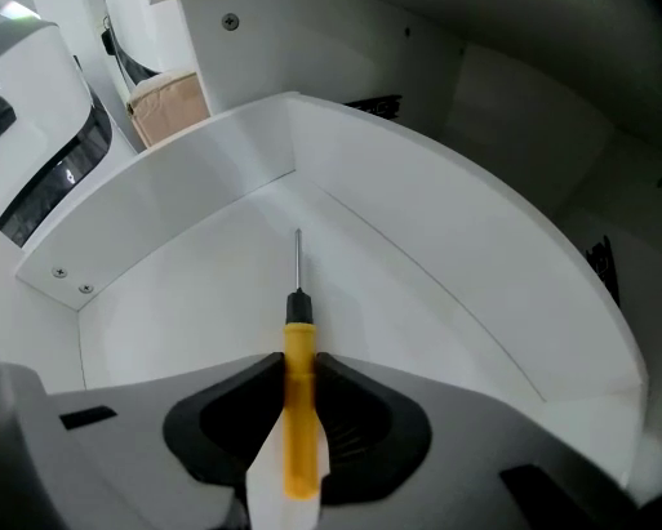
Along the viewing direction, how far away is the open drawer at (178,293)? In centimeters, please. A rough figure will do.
12
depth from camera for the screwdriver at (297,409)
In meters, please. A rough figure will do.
0.09
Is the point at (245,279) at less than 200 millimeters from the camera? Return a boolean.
true
